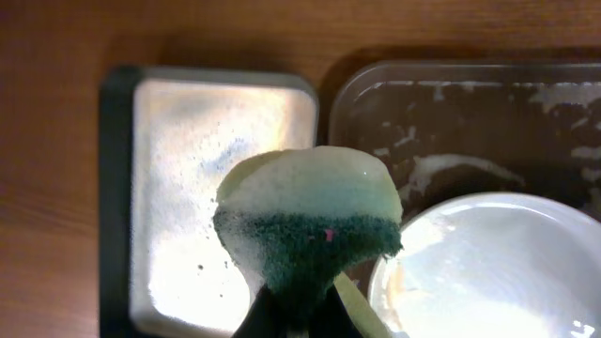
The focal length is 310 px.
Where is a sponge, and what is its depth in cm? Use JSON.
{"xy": [307, 216], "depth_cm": 7.4}
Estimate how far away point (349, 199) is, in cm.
7.6
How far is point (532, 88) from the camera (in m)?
0.227
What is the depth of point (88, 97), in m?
0.307
